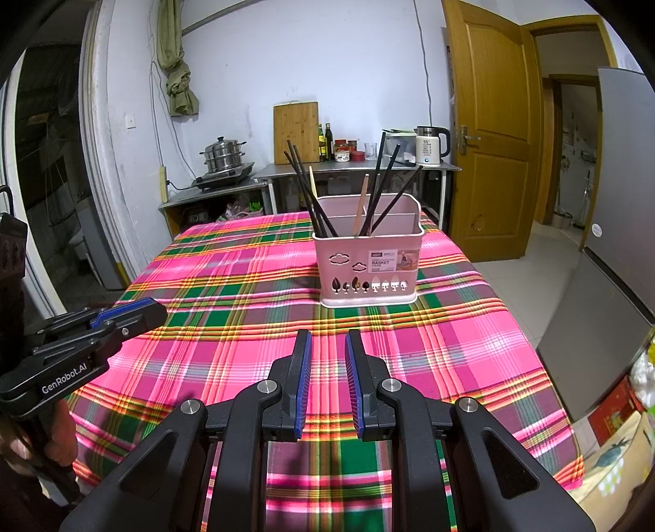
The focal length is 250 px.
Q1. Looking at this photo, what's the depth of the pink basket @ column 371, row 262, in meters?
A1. About 0.333 meters.

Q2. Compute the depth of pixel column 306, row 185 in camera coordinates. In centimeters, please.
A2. About 32.2 centimeters.

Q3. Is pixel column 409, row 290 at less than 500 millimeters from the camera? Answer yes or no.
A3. Yes.

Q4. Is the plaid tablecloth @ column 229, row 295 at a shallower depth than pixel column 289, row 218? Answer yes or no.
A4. Yes.

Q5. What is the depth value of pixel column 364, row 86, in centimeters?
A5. About 136.9 centimeters.

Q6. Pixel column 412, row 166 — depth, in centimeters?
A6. About 125.1 centimeters.

